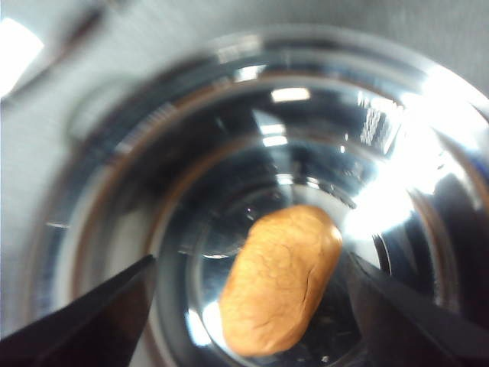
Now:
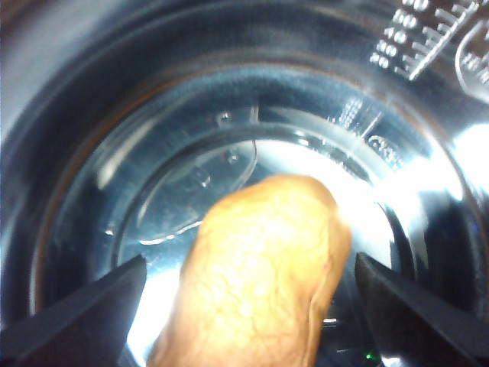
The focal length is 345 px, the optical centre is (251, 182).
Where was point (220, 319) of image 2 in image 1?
[259, 278]
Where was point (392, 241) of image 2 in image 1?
[380, 257]
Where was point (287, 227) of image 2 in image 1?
[298, 232]
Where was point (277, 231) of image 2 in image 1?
[292, 233]
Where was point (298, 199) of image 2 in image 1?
[305, 217]
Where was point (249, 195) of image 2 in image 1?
[278, 214]
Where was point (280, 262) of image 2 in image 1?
[293, 250]
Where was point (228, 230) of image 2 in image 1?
[266, 232]
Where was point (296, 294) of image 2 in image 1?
[301, 268]
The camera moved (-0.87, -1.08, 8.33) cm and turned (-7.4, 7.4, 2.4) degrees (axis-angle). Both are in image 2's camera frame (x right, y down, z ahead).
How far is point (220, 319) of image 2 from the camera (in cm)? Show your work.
Same point in image 1: (259, 278)
Lens distortion: small
With the camera's turn undone = (259, 278) rotated by (7.4, -7.4, -2.4) degrees = (218, 232)
Parallax in y = 232 − 319 = -87 px
Pixels from centre = 232 − 182 = 50 px
Depth = (focal length × move down − pixels from centre × move ahead) / parallax = (345 × (-1.08) − 50 × 8.33) / (-87) = (-372.6 − 416.5) / (-87) = -789.1 / (-87) = 9.1 cm
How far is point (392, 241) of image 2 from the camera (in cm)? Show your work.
Same point in image 1: (380, 257)
Lens distortion: small
With the camera's turn undone = (380, 257) rotated by (7.4, -7.4, -2.4) degrees = (331, 205)
Parallax in x = 331 − 392 = -61 px
Pixels from centre = 331 − 251 = 80 px
Depth = (focal length × move right − pixels from centre × move ahead) / parallax = (345 × (-0.87) − 80 × 8.33) / (-61) = (-300.15 − 666.4) / (-61) = -966.55 / (-61) = 15.8 cm
